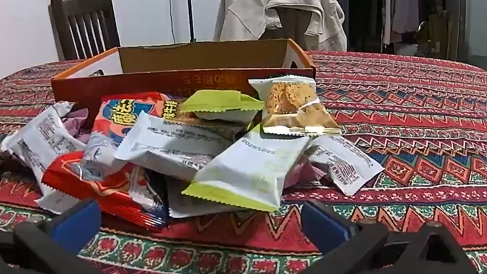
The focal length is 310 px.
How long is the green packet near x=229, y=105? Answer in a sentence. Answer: Judging from the image, the green packet near x=229, y=105 is about 55mm long.
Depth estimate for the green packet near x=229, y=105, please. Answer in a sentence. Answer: The depth of the green packet near x=229, y=105 is 212mm.
